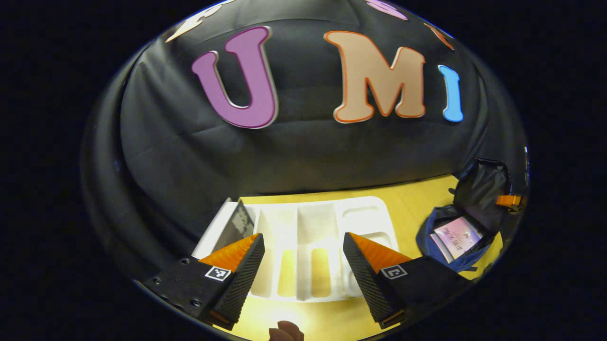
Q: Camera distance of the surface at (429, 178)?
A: 55.2 centimetres
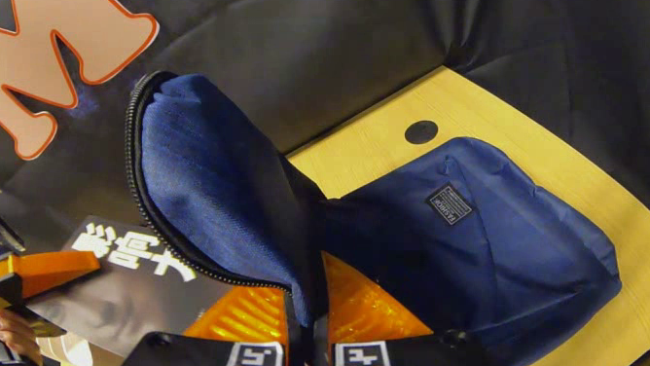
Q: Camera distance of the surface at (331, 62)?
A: 44.0 centimetres
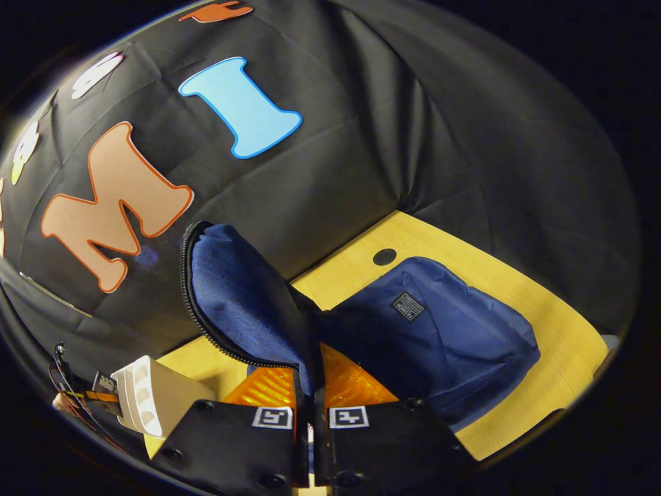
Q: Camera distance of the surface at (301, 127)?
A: 37.3 centimetres
